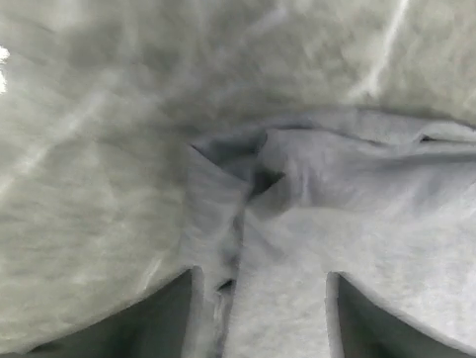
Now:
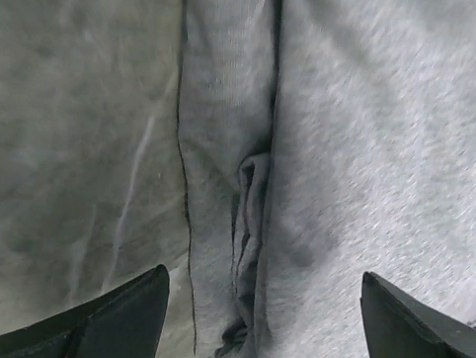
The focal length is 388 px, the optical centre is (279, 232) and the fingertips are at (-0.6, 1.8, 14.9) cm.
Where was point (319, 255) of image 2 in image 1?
[262, 355]
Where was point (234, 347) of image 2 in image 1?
out of view
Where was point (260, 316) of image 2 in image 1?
out of view
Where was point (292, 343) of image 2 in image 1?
out of view
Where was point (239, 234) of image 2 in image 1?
[215, 323]
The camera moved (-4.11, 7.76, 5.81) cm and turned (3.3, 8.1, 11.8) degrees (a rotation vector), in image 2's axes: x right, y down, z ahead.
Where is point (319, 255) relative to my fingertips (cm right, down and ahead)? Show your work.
In image 1: (262, 355)
Lens distortion: small
With the camera's turn undone = (262, 355) rotated by (-3.3, -8.1, -11.8) degrees = (235, 388)
Disparity in y = 388 - 255 = 133 px
Pixels from centre = 388 - 232 = 156 px
Depth = (focal length * move down - pixels from centre * move ahead) / disparity = (388 * 7.76 - 156 * 5.81) / 133 = (3010.88 - 906.36) / 133 = 2104.52 / 133 = 15.8 cm
Right of the camera = (x - centre x) * depth / focal length = (319 - 279) * 15.8 / 388 = 1.6 cm
Down from the camera = (y - centre y) * depth / focal length = (255 - 232) * 15.8 / 388 = 0.9 cm
Offset = (right, down, depth) - fingertips = (1.6, 0.9, 15.8) - (-0.6, 1.8, 14.9) = (2.2, -0.9, 0.9) cm
Between the fingers? maybe
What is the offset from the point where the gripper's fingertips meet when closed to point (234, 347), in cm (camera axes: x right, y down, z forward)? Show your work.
In image 1: out of view, so can't triangulate
Depth: about 20.1 cm
Right of the camera = (x - centre x) * depth / focal length = (234 - 279) * 20.1 / 388 = -2.3 cm
Down from the camera = (y - centre y) * depth / focal length = (347 - 232) * 20.1 / 388 = 6.0 cm
Offset = (right, down, depth) - fingertips = (-2.3, 6.0, 20.1) - (-0.6, 1.8, 14.9) = (-1.7, 4.2, 5.2) cm
Between the fingers? no
